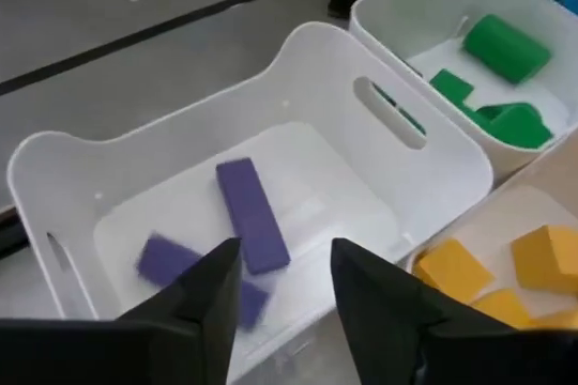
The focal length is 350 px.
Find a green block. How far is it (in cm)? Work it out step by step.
Position in the image: (514, 55)
Edge pixels: (473, 28), (538, 71)
Apparent size = sqrt((538 - 473)**2 + (71 - 28)**2) = 78 px
Physical size ~ 6.4 cm
Depth = focal length * physical size / apparent size = 350 * 6.4 / 78 = 28.7 cm
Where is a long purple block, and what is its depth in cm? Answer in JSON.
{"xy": [264, 249], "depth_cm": 20.7}
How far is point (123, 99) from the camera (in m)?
1.42
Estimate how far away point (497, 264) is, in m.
0.22
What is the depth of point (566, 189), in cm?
23.6
